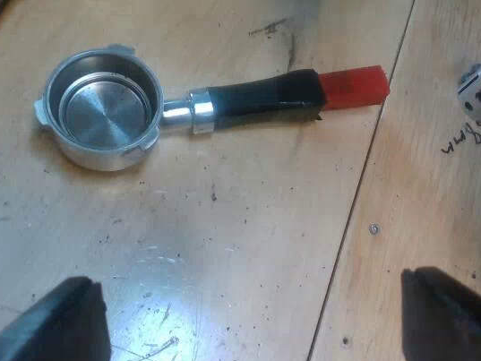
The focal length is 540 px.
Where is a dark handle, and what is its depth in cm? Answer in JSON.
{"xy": [292, 96], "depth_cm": 32.6}
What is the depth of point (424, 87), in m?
0.39
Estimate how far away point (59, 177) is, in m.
0.30
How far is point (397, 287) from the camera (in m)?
0.32
